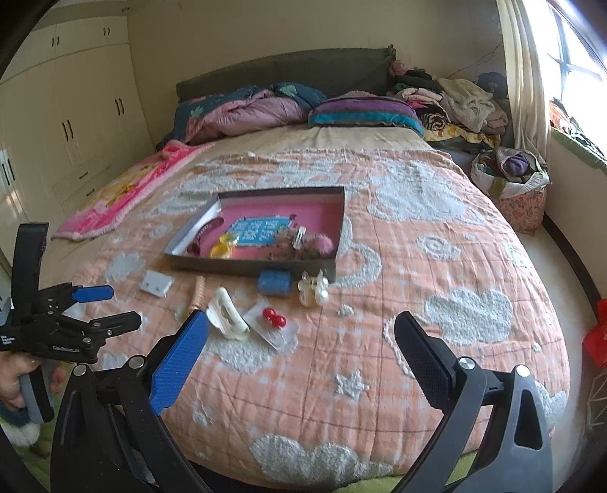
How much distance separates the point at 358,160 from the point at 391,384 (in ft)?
2.13

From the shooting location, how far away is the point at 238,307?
0.30 meters

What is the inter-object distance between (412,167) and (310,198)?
1.187 feet

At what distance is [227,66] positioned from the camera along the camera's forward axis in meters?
1.71

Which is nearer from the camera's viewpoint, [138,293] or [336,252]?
[336,252]

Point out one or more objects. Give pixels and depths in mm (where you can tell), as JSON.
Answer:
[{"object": "pink floor", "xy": [246, 253], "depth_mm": 387}, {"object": "pearl clip", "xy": [314, 290], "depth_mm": 286}, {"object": "white earring card", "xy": [156, 283], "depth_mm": 340}, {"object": "wardrobe", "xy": [57, 125]}, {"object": "fabric basket", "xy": [520, 190]}, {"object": "blue box", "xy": [274, 281], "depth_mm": 302}]

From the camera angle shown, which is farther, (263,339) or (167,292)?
(167,292)

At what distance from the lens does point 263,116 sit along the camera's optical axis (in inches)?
48.59

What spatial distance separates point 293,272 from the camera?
0.31 meters

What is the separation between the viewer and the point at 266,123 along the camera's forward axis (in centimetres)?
126.4

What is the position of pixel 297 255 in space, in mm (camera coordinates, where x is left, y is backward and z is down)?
(6, -335, 9)

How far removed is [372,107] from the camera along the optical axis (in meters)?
1.03

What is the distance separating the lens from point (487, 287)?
26.0cm

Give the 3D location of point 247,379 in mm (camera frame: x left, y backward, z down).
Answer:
(61, -227, 145)

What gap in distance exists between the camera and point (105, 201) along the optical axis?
817 millimetres

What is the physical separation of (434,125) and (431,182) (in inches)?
43.80

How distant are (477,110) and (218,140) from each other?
1774 mm

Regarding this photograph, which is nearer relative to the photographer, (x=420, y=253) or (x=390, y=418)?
(x=390, y=418)
